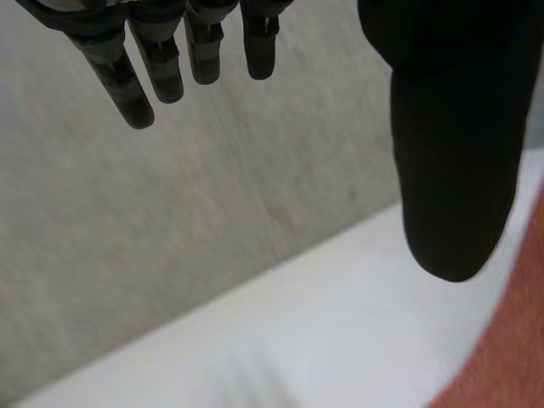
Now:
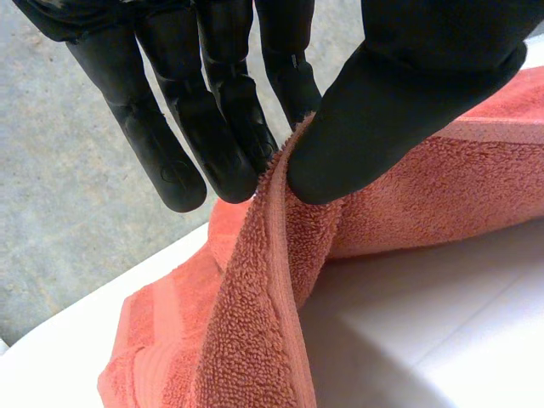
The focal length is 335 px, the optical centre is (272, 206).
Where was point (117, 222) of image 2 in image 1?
[124, 294]
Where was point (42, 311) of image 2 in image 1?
[33, 380]
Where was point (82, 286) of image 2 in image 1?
[78, 358]
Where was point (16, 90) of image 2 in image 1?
[50, 163]
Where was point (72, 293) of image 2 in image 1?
[68, 365]
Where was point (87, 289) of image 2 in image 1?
[83, 361]
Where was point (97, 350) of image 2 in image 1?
out of view
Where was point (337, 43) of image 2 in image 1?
[351, 139]
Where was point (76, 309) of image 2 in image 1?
[70, 386]
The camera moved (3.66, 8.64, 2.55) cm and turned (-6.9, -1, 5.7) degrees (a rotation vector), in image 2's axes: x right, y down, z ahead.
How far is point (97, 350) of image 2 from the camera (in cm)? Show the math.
Same point in image 1: out of view, so can't triangulate
Depth ≈ 36.0 cm
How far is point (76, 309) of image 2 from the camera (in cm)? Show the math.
Same point in image 1: (70, 386)
Lens distortion: small
Corrected for the turn = (70, 386) rotated by (6.9, 1, -5.7) degrees = (105, 353)
Disparity in y = 353 - 309 = 44 px
Pixels from centre = 353 - 206 = 147 px
Depth = (focal length * move down - pixels from centre * move ahead) / disparity = (335 * 8.64 - 147 * 2.55) / 44 = (2894.4 - 374.85) / 44 = 2519.55 / 44 = 57.3 cm
